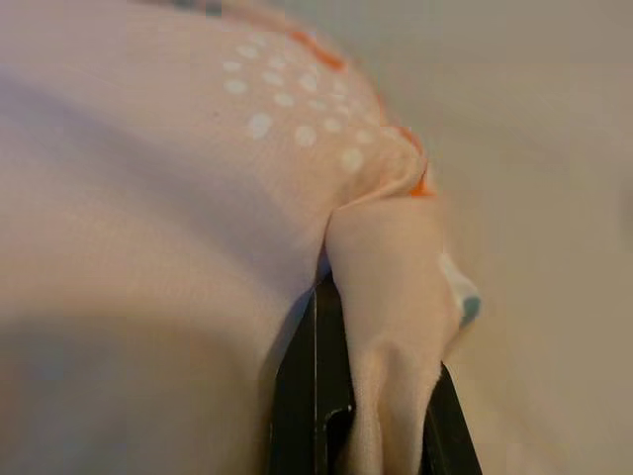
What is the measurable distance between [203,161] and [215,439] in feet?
0.187

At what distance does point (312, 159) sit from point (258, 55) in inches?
1.58

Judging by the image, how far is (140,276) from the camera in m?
0.080

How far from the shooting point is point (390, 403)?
6.4 centimetres

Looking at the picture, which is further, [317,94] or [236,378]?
[317,94]

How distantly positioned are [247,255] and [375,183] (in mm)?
39

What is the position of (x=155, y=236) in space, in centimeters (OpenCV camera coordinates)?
(-3.4, 0.1, 8.5)

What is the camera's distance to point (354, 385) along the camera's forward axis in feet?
0.215

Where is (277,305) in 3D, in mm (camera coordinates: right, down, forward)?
(-9, 16, 88)

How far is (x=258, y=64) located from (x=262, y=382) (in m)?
0.083

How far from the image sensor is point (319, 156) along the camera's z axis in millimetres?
98

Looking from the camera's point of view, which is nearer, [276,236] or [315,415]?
[315,415]

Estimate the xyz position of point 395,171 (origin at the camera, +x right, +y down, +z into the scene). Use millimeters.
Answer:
(22, -17, 110)

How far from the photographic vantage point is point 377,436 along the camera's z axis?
62 mm

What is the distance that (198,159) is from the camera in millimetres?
91

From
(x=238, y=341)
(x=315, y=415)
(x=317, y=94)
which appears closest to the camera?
(x=315, y=415)

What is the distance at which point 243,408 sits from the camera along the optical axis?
0.075 meters

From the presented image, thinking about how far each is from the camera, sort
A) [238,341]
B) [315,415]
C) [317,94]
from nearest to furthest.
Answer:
1. [315,415]
2. [238,341]
3. [317,94]

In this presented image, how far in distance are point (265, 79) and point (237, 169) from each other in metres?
0.033

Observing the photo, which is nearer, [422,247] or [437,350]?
[437,350]

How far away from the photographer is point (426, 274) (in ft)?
0.269

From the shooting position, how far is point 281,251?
90 millimetres
